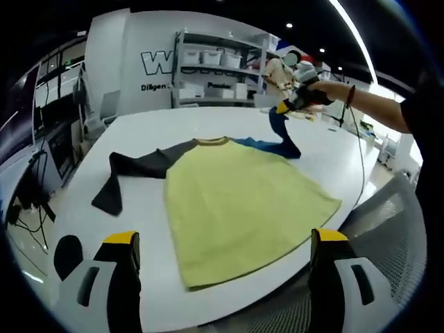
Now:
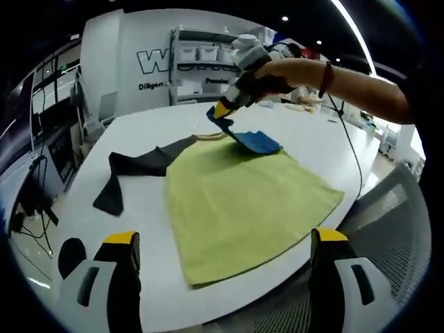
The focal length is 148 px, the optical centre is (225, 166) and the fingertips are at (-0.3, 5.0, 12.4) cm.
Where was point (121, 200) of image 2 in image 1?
[120, 200]
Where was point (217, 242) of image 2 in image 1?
[216, 245]
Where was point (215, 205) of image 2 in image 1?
[214, 208]
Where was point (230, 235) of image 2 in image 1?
[229, 238]
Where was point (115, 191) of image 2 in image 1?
[114, 191]
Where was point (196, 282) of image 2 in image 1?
[194, 285]
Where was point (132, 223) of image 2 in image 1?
[130, 223]
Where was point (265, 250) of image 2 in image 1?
[263, 254]
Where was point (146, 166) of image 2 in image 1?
[146, 168]
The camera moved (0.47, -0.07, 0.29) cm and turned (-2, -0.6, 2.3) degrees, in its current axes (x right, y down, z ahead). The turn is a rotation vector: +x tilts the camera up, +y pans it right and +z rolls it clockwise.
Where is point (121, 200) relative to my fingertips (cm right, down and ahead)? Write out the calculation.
In image 1: (120, 200)
Lens distortion: too large to triangulate
Depth by eye ~ 23.3 cm
Right of the camera ~ -20.5 cm
Down from the camera ~ 6.8 cm
From the fingertips = (right, down, depth) - fingertips = (-20.5, 6.8, 23.3) - (-0.3, 5.0, 12.4) = (-20.2, 1.8, 10.9) cm
Between the fingers? no
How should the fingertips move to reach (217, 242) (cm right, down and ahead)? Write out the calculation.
In image 1: (216, 245)
Lens distortion: small
Corrected for the turn = (216, 245) rotated by (2, 0.6, -2.3) degrees = (221, 239)
Disparity in x = 221 - 217 = 4 px, too small to triangulate
Depth by eye ~ 19.1 cm
Right of the camera ~ -1.1 cm
Down from the camera ~ 10.9 cm
From the fingertips = (right, down, depth) - fingertips = (-1.1, 10.9, 19.1) - (-0.3, 5.0, 12.4) = (-0.8, 5.9, 6.7) cm
Between the fingers? no
